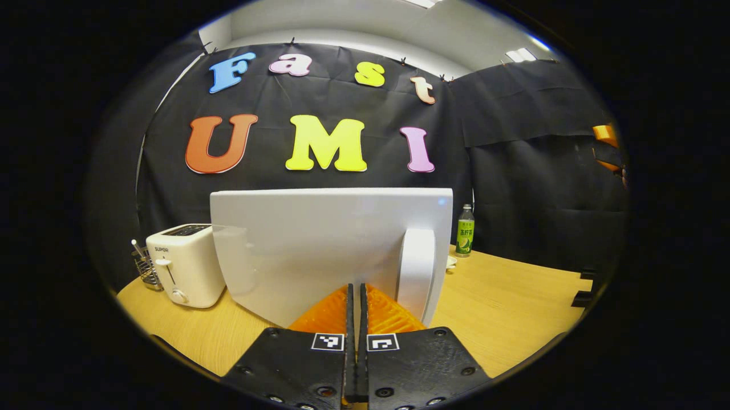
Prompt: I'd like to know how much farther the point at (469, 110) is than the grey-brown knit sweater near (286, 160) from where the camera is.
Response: Not in this picture.

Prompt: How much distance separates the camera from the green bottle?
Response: 53.8 cm.

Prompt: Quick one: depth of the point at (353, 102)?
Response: 74.9 cm.

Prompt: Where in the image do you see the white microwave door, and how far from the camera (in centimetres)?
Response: (319, 245), 15.3 cm

